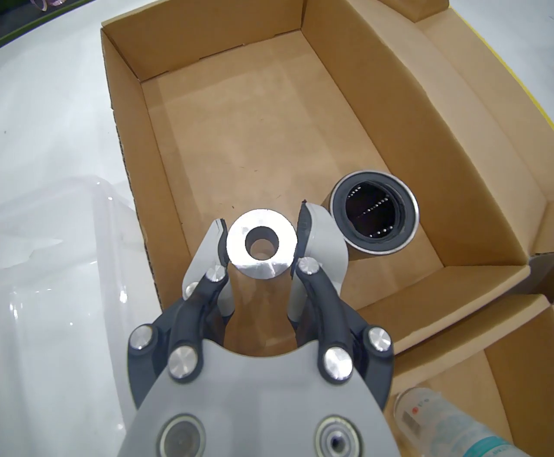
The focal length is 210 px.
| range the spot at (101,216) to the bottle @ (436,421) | 31.1 centimetres |
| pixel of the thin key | not in view |
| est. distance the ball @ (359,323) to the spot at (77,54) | no ball in view |
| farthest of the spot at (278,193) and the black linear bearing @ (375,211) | the spot at (278,193) |
